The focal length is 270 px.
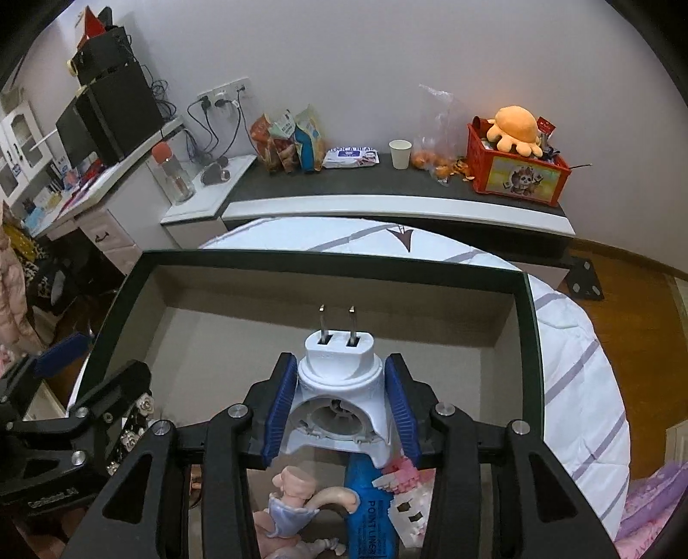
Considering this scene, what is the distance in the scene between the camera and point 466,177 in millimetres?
756

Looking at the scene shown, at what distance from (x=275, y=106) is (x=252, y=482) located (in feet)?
3.463

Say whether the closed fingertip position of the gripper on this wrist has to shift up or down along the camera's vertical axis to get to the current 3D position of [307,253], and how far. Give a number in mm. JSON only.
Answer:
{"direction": "up", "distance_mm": 60}

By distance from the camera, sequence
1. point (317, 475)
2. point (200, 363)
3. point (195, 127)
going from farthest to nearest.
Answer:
point (195, 127) > point (200, 363) > point (317, 475)

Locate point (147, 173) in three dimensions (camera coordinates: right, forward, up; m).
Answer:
(-0.724, 0.731, 0.460)

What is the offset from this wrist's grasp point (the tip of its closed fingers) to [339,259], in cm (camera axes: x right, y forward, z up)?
(-0.1, 1.8, 5.7)

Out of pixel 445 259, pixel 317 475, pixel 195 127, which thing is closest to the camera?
pixel 317 475

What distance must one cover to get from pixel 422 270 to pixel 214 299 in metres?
0.163

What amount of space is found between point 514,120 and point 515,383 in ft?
2.633

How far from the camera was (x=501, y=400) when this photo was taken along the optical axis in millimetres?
123

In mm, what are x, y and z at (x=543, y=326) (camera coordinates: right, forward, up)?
(152, 153, -23)

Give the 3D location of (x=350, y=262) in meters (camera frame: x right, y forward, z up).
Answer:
(0.006, 0.147, 0.018)

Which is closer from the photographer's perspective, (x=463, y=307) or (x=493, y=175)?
(x=463, y=307)

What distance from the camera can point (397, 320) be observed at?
0.170m

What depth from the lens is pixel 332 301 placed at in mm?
176

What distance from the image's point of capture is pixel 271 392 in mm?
85

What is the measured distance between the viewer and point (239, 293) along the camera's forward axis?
0.193m

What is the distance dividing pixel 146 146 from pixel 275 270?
1.022 m

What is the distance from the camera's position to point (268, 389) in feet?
0.284

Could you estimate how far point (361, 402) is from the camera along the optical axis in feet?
0.324

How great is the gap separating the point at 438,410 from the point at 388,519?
0.082 metres

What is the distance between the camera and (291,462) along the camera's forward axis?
0.134m

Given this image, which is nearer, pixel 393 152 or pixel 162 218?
pixel 393 152

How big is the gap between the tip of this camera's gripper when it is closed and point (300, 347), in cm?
5.4

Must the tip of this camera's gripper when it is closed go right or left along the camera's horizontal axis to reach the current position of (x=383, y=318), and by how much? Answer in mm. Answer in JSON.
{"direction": "right", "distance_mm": 28}

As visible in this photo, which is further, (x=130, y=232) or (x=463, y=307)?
(x=130, y=232)

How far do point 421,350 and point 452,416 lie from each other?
0.306ft
